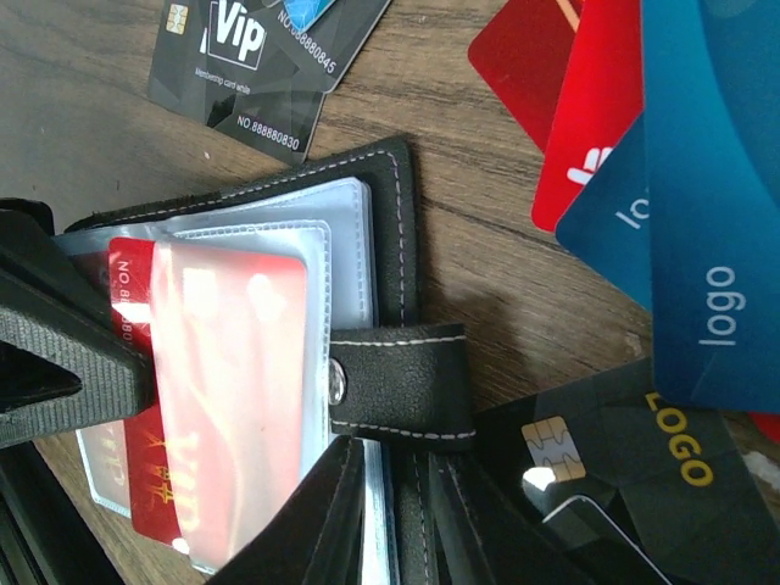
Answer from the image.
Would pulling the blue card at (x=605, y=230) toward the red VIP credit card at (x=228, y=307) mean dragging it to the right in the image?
No
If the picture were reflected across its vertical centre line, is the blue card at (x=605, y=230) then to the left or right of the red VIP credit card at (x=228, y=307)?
Left
